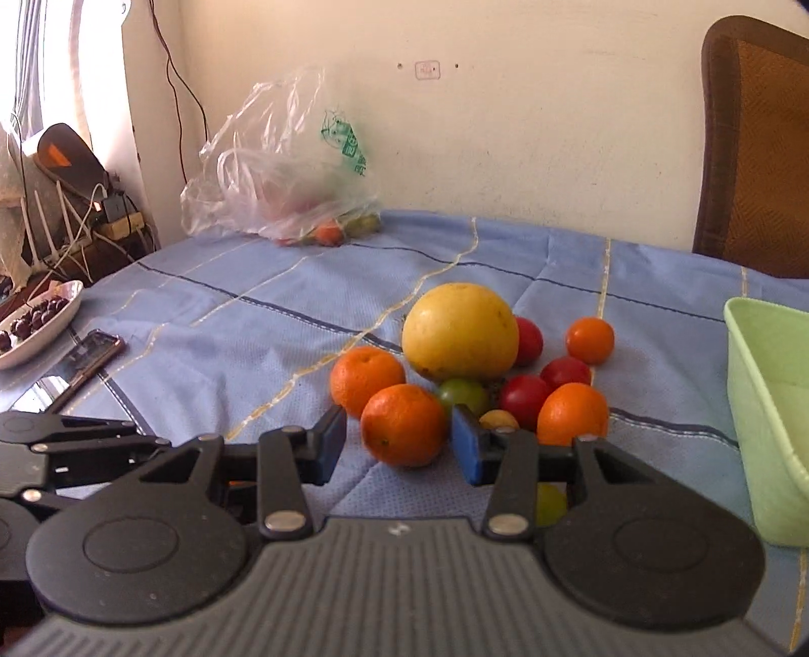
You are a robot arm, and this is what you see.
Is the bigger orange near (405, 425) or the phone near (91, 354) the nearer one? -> I'd say the bigger orange.
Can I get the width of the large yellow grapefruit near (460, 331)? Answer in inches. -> About 2.5 inches, judging by the image.
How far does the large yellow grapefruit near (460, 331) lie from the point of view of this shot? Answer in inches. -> Maybe 7.2 inches.
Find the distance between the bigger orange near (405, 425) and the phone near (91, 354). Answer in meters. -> 0.330 meters
